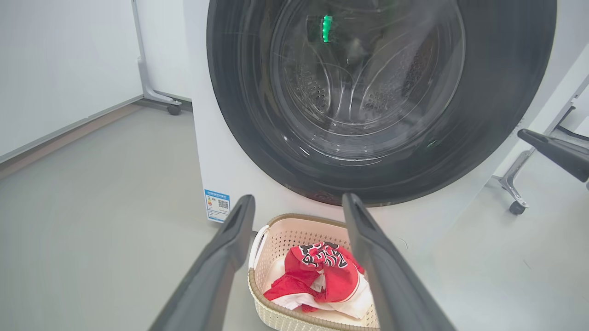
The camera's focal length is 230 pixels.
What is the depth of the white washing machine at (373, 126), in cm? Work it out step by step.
Physical size ~ 53.4 cm
Opposite edges: (195, 126), (516, 126)
Size in the image = 516 - 195 = 321 px
Distance = focal length * physical size / size in the image = 230 * 53.4 / 321 = 38.3 cm
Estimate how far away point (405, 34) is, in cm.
32.9
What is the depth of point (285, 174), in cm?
44.0
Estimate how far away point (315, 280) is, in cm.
45.2
